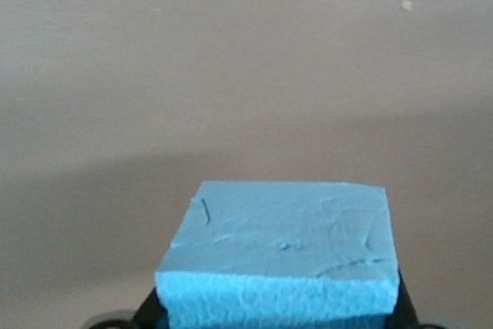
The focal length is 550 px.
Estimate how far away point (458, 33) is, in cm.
34.0
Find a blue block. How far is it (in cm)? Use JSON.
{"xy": [278, 274], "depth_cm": 11.6}
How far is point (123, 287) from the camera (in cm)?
33.5
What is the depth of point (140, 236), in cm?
33.2
